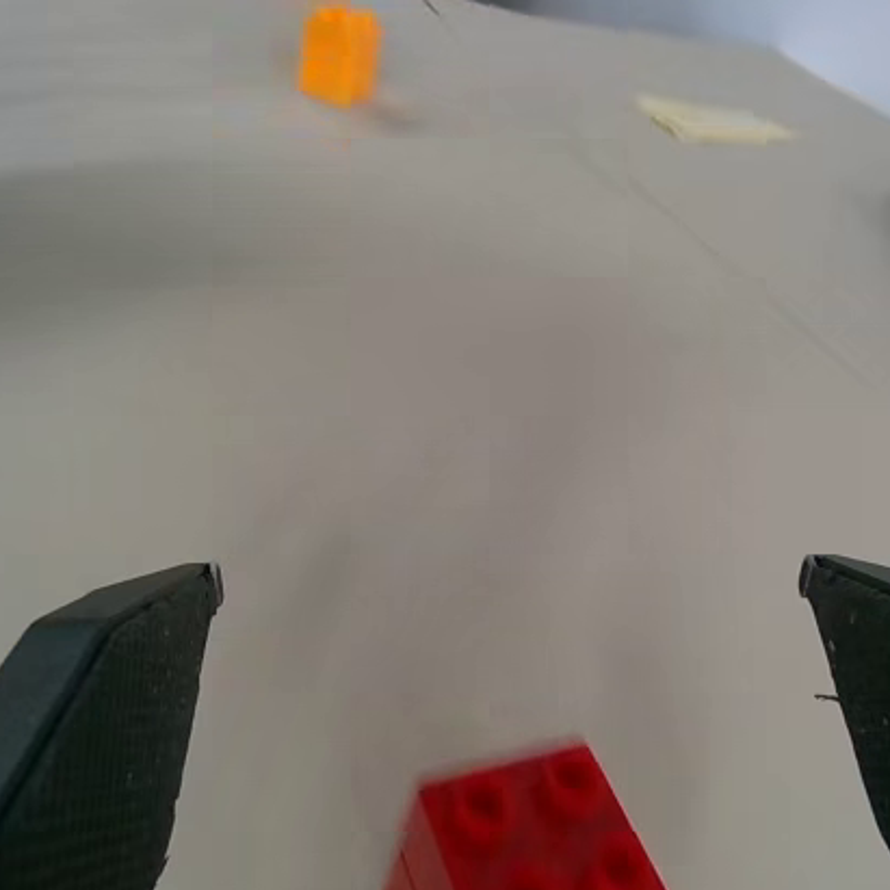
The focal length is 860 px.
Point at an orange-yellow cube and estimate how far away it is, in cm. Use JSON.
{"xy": [338, 74], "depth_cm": 44.2}
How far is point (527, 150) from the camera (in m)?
0.464
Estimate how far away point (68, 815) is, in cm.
6.3
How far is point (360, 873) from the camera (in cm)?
15.3
